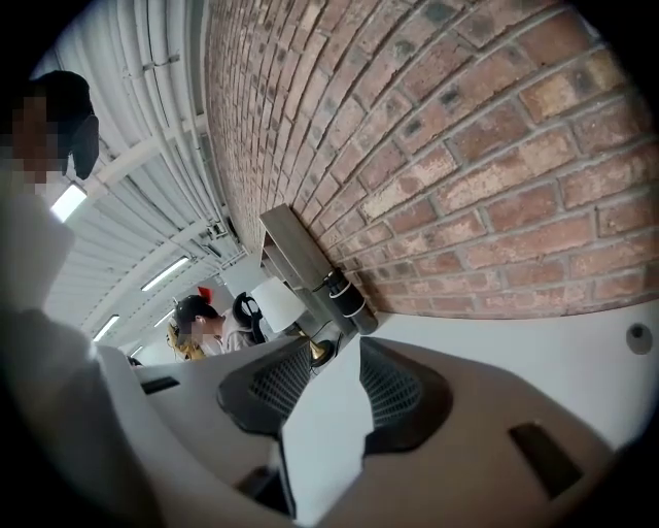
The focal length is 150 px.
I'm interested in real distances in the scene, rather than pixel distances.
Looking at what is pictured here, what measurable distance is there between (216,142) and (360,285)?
1.57 m

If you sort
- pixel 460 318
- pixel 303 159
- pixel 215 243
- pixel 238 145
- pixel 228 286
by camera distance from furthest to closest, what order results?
pixel 215 243, pixel 228 286, pixel 238 145, pixel 303 159, pixel 460 318

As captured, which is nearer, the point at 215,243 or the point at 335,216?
the point at 335,216

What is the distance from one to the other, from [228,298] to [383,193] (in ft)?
5.91

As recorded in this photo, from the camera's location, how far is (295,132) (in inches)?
14.02

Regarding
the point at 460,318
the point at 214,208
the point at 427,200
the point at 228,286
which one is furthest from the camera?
the point at 214,208

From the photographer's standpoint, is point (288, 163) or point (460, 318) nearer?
point (460, 318)

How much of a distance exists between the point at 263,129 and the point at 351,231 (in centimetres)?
50.5

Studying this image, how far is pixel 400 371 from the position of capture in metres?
0.06

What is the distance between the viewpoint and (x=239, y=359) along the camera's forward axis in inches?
2.44

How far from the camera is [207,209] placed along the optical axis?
200.1 centimetres

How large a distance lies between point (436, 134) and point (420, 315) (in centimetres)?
44.6

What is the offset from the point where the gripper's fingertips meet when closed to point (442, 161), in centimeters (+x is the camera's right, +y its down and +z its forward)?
(17.6, -21.0, 7.8)

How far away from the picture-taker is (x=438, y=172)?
0.20m

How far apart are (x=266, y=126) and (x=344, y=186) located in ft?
1.28

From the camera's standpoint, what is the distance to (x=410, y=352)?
0.243ft

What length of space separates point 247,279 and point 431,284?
1708 millimetres

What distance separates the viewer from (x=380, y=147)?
0.24 meters

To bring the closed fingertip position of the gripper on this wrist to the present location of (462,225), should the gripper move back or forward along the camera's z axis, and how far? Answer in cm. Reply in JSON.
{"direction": "forward", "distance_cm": 11.0}

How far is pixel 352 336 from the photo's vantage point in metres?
0.59

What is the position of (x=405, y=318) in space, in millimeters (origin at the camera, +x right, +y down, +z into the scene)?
(237, 178, 466)

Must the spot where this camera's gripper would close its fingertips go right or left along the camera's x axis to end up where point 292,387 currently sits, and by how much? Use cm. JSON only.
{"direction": "left", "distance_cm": 1.8}

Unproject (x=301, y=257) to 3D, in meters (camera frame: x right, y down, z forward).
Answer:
(-0.121, -0.024, 0.596)

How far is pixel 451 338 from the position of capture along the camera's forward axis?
0.957 feet

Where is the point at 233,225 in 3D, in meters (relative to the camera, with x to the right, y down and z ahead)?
(-2.262, -0.870, 3.158)

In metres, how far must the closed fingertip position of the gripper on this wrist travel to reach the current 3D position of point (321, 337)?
0.69
